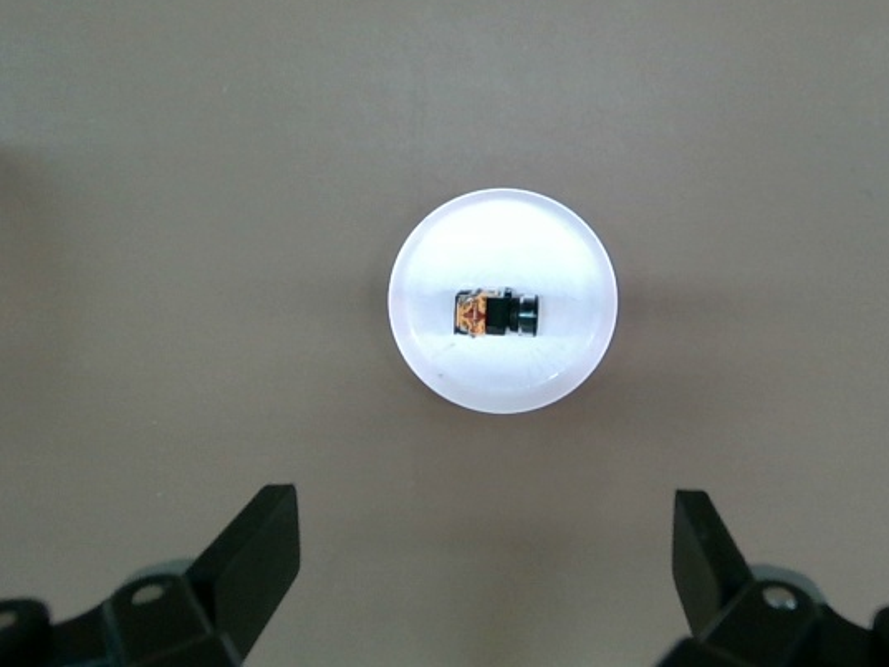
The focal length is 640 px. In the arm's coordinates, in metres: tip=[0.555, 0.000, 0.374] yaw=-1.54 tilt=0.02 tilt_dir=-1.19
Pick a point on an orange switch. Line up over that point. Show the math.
Orange switch: pixel (495, 313)
Going straight down, the gripper lands at: (507, 300)
Gap right in the image ≈ -0.010 m
Gap up in the image ≈ -0.010 m
Image right, in the arm's axes = (cos(yaw), sin(yaw)) = (cos(-1.54), sin(-1.54)) = (0.031, -1.000)
Image up, in the arm's axes = (-sin(yaw), cos(yaw)) = (1.000, 0.031)
Move = gap right × image right + gap up × image up = -0.010 × (0.031, -1.000) + (-0.010) × (1.000, 0.031) = (-0.010, 0.010) m
New position = tip + move = (0.555, 0.000) + (-0.010, 0.010) = (0.545, 0.010) m
Length of the move = √((-0.010)² + 0.010²) = 0.014 m
Lined up already (within 0.02 m)? 0.014 < 0.02, so yes
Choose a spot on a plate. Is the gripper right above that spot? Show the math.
Plate: pixel (495, 239)
Going straight down, the gripper lands at: (507, 300)
Gap right in the image ≈ -0.010 m
Gap up in the image ≈ 0.047 m
Image right, in the arm's axes = (cos(yaw), sin(yaw)) = (cos(-1.54), sin(-1.54)) = (0.031, -1.000)
Image up, in the arm's axes = (-sin(yaw), cos(yaw)) = (1.000, 0.031)
Move = gap right × image right + gap up × image up = -0.010 × (0.031, -1.000) + 0.047 × (1.000, 0.031) = (0.047, 0.011) m
New position = tip + move = (0.555, 0.000) + (0.047, 0.011) = (0.602, 0.011) m
Length of the move = √(0.047² + 0.011²) = 0.048 m
Lined up (within 0.02 m)? 0.048 ≥ 0.02, so no
